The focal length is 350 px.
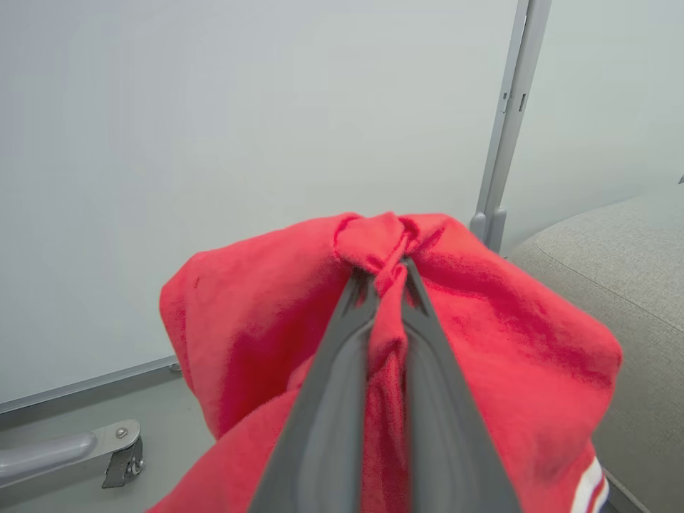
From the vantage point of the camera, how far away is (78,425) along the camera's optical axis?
612mm

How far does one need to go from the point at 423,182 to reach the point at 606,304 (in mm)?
381

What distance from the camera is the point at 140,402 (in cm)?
65.1

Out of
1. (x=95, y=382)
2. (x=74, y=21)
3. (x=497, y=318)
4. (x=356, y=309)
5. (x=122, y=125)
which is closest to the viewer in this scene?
(x=356, y=309)

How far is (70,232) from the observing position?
0.477 m

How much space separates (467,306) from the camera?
4.19 inches

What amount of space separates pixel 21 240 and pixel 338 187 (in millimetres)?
435

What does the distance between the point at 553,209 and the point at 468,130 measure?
421 mm

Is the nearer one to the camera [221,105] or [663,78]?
[221,105]

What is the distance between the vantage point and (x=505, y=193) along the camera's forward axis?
0.787 meters

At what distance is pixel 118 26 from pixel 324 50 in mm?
245

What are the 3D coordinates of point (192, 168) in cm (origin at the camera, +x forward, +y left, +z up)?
(49.6, 20.6, 12.2)

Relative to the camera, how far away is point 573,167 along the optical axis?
2.744ft

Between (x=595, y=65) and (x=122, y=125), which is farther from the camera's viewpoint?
(x=595, y=65)

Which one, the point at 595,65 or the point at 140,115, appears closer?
the point at 140,115

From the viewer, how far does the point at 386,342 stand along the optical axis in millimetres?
77

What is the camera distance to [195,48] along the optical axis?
1.394 ft

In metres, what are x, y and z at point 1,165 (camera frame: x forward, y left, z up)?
(0.411, 0.388, 0.104)

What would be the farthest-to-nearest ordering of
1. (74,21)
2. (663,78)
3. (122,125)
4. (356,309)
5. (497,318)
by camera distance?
(663,78)
(122,125)
(74,21)
(497,318)
(356,309)

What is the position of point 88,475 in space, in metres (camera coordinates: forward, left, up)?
(0.543, 0.378, -0.328)

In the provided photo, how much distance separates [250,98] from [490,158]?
1.659ft

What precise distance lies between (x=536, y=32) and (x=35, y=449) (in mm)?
1037

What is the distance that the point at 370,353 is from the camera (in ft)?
0.256
